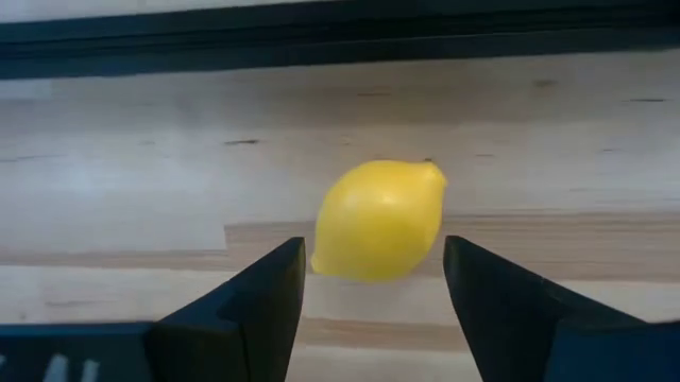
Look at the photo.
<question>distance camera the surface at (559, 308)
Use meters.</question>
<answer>0.063m</answer>
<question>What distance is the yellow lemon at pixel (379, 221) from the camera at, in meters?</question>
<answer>0.133m</answer>
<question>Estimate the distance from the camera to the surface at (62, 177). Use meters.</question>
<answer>0.176m</answer>
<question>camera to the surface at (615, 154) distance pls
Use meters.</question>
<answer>0.153m</answer>
